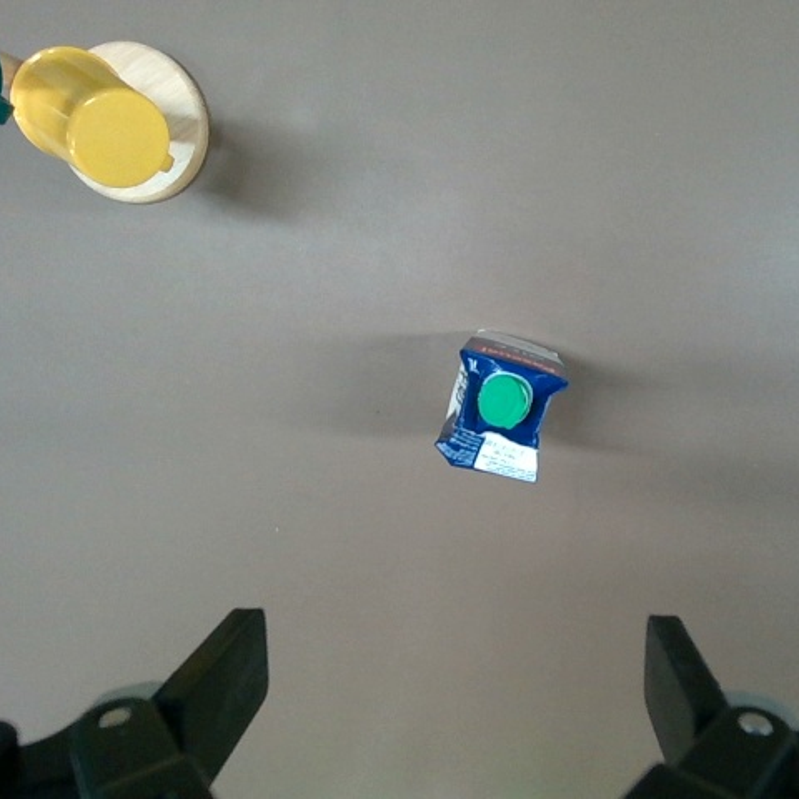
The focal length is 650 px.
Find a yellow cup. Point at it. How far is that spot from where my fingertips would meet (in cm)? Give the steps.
Where the fingertips would meet: pixel (457, 650), depth ≈ 16.4 cm
Yellow cup: pixel (80, 115), depth ≈ 40.7 cm
Forward = object depth − fingertip depth = 40.7 − 16.4 = 24.3 cm
Right of the fingertips ≈ -25.5 cm
Down from the fingertips ≈ -24.8 cm
Distance = √(forward² + right² + down²) = √(24.3² + (-25.5)² + (-24.8)²) = 43.1 cm
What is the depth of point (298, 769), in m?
0.676
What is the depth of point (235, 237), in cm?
57.7
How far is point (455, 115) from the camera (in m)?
0.552
